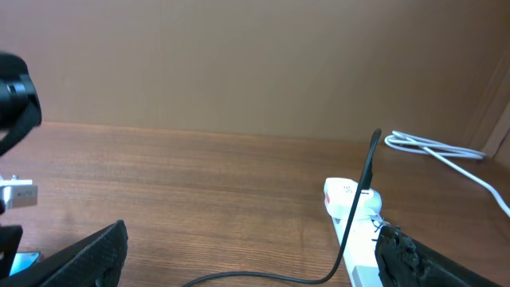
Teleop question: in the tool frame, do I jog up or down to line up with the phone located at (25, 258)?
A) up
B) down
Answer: B
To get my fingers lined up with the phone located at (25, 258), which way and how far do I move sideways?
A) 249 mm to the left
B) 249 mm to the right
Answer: A
